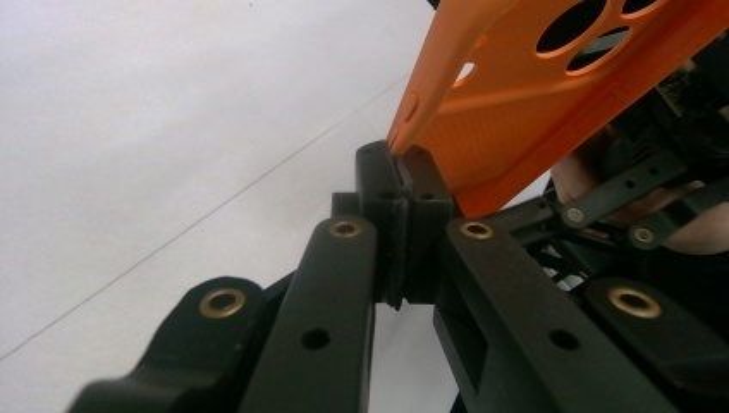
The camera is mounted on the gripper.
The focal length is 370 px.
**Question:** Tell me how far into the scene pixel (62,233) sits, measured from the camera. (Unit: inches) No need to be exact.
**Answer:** Its depth is about 7 in.

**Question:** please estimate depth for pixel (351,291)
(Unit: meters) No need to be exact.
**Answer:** Somewhere near 0.06 m.

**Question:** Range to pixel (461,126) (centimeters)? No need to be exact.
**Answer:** Roughly 13 cm.

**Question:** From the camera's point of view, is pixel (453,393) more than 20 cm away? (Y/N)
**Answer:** Y

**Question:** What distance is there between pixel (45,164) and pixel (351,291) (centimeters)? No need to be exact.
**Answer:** 21 cm or so.

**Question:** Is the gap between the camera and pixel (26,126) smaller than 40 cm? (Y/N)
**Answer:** Y

